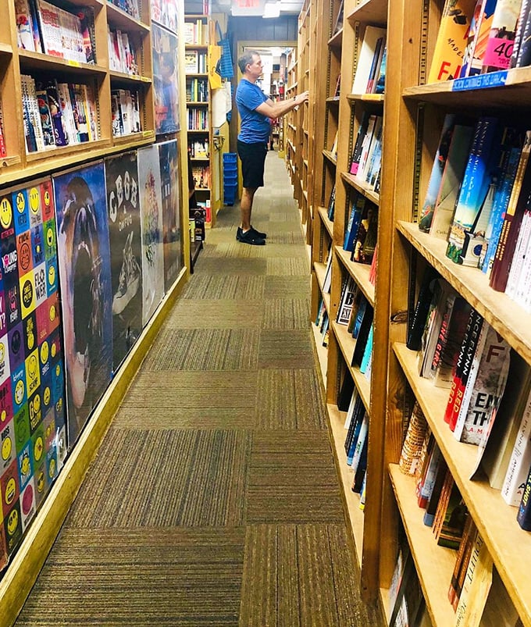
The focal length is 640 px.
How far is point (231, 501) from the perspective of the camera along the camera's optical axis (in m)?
2.14

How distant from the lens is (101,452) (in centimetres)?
244

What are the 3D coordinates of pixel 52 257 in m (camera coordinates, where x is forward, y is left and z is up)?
(1.94, 0.65, 0.17)

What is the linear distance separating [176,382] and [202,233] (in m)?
2.92

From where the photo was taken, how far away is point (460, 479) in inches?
39.3

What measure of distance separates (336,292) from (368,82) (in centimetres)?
79

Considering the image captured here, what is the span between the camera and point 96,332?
248cm

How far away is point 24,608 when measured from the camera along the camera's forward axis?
1.67m

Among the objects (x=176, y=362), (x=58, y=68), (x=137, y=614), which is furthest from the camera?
(x=176, y=362)

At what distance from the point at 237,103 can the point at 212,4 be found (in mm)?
3662

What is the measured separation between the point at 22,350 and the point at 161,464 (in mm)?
843

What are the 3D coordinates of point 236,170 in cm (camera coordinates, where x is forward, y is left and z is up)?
(866, 40, 195)

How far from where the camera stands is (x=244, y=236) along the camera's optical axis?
6184 mm

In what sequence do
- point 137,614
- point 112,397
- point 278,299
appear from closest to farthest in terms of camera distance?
point 137,614 < point 112,397 < point 278,299

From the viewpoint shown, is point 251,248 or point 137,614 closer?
point 137,614

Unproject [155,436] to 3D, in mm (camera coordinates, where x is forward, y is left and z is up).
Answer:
(2557, 445, -496)

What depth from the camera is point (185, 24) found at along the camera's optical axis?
6.37 meters

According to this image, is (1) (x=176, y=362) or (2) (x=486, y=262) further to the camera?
(1) (x=176, y=362)

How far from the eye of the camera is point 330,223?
297 centimetres

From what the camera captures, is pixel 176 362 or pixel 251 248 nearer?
pixel 176 362

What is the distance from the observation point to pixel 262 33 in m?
10.7

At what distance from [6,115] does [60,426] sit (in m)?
0.98

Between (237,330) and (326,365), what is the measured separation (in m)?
0.87
